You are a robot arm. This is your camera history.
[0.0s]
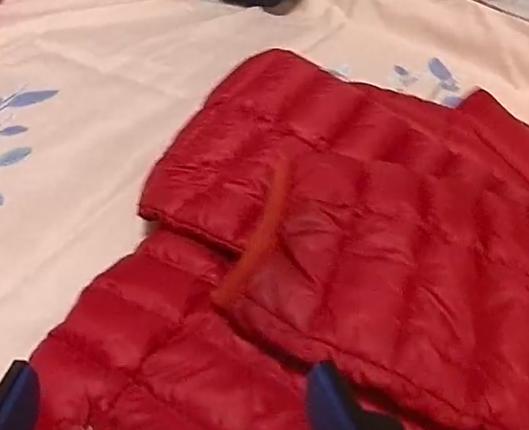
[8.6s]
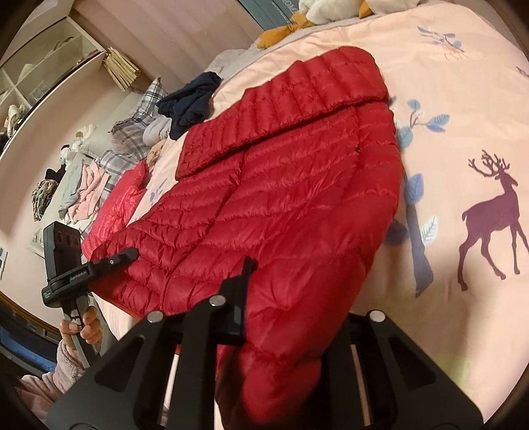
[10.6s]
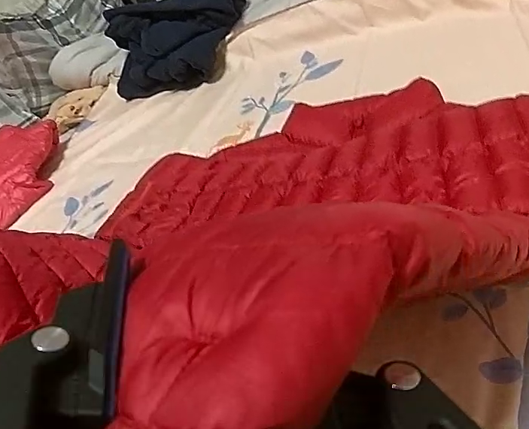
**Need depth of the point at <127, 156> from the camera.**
The point at <127, 156> is at a depth of 76.2 centimetres.

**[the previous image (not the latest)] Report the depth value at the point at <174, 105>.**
The camera is separated from the point at <174, 105> by 71.1 centimetres.

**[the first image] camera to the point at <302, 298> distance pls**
The depth of the point at <302, 298> is 19.3 centimetres.

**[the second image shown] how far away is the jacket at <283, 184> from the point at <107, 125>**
The estimated distance from the jacket at <283, 184> to the point at <107, 125> is 160.4 centimetres.

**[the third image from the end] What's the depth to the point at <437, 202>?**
The point at <437, 202> lies at roughly 23.0 centimetres from the camera.

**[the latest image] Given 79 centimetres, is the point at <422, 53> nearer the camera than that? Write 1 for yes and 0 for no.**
1

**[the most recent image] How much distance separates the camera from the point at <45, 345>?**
From the lens, the point at <45, 345> is about 7.5 centimetres away.

